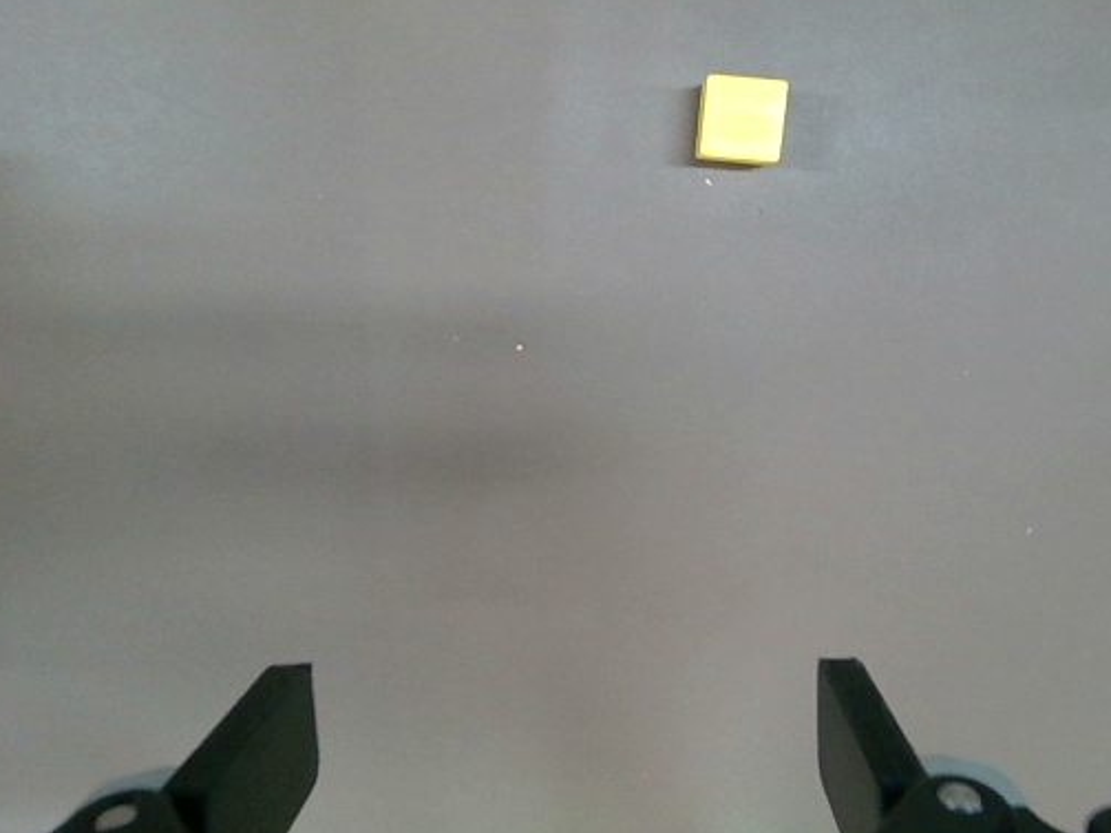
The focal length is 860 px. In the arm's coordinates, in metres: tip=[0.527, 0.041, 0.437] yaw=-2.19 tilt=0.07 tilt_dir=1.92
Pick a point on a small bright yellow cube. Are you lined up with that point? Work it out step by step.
Small bright yellow cube: pixel (743, 109)
Where the gripper would land: (628, 341)
Gap right in the image ≈ 0.072 m
Gap up in the image ≈ 0.148 m
Image right, in the arm's axes = (cos(yaw), sin(yaw)) = (cos(-2.19), sin(-2.19)) = (-0.580, -0.814)
Image up, in the arm's axes = (-sin(yaw), cos(yaw)) = (0.814, -0.580)
Move = gap right × image right + gap up × image up = 0.072 × (-0.580, -0.814) + 0.148 × (0.814, -0.580) = (0.079, -0.144) m
Goal = tip + move = (0.527, 0.041) + (0.079, -0.144) = (0.606, -0.103) m
Length of the move = √(0.079² + (-0.144)²) = 0.164 m
Lined up (within 0.02 m)? 0.164 ≥ 0.02, so no
